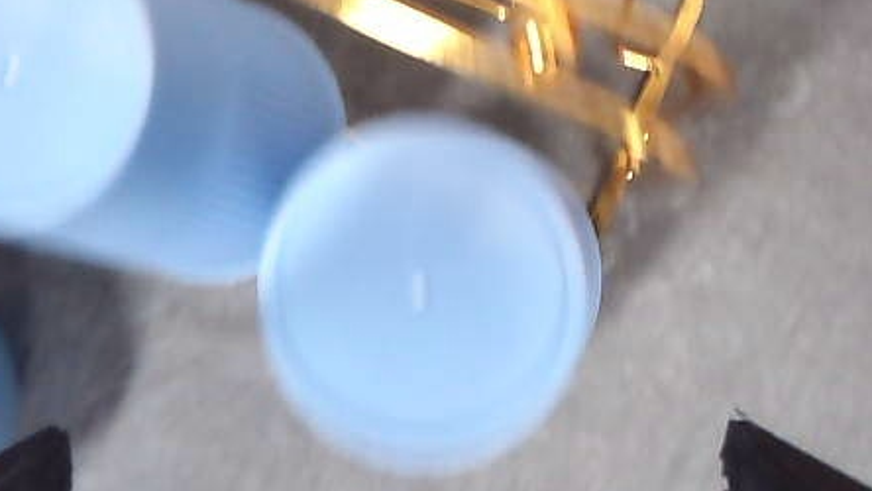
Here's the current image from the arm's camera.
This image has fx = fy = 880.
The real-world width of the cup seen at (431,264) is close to 2 in.
